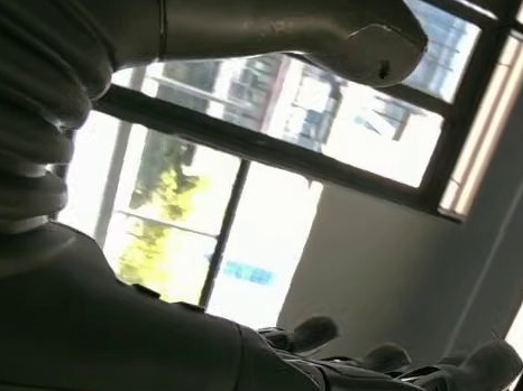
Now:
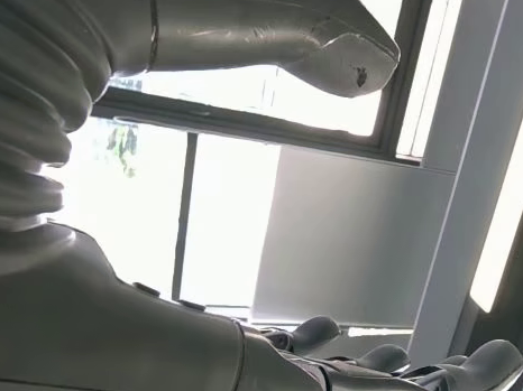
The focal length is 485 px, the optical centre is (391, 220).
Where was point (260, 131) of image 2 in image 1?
[309, 167]
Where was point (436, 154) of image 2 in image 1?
[479, 215]
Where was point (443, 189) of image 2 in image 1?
[482, 251]
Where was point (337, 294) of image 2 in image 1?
[358, 340]
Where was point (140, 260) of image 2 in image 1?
[172, 275]
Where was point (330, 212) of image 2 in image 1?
[364, 256]
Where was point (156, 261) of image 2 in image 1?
[187, 278]
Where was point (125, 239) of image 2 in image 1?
[161, 252]
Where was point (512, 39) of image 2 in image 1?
out of view
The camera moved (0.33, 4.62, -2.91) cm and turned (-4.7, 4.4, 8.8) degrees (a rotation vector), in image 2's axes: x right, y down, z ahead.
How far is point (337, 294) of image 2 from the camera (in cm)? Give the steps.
In image 1: (358, 340)
Lens distortion: small
Corrected for the turn = (358, 340) rotated by (4.7, -4.4, -8.8) degrees = (337, 306)
Parallax in y = 306 - 294 = 12 px
Pixels from centre = 306 - 220 = 86 px
Depth = (focal length × move down - pixels from centre × move ahead) / parallax = (485 × 4.62 - 86 × (-2.91)) / 12 = (2240.7 - (-250.26)) / 12 = 2490.96 / 12 = 207.6 cm
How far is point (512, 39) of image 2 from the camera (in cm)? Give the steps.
In image 1: out of view, so can't triangulate
Depth by eye ≈ 184.5 cm
